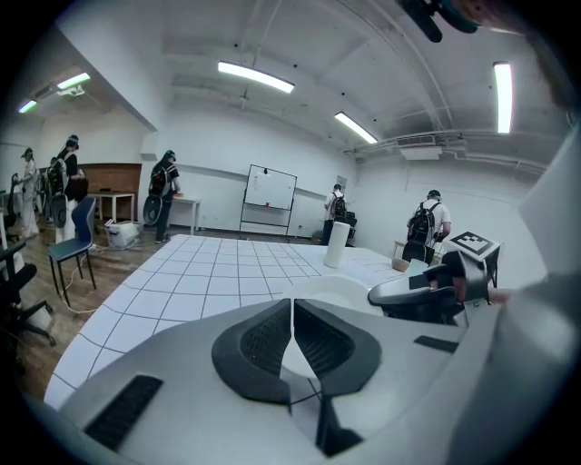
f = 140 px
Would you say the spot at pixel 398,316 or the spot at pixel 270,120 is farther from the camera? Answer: the spot at pixel 270,120
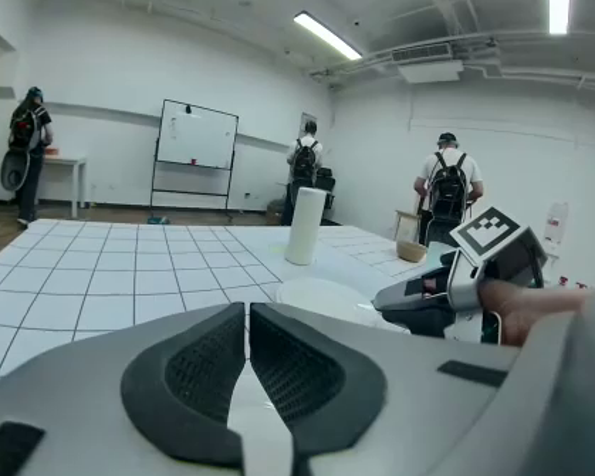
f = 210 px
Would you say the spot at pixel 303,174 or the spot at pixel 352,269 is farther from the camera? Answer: the spot at pixel 303,174
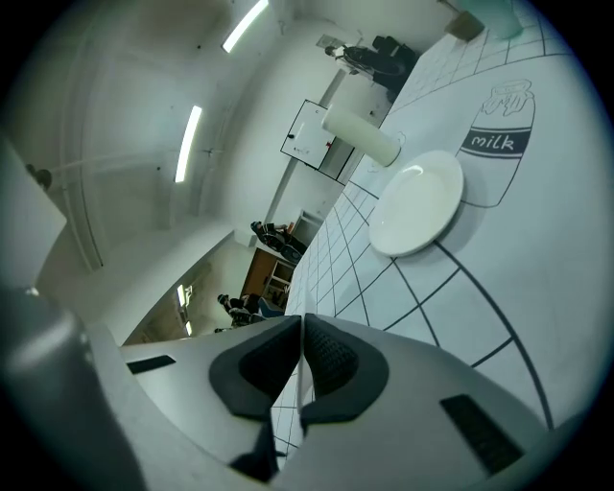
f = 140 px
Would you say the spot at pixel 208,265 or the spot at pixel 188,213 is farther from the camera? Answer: the spot at pixel 208,265
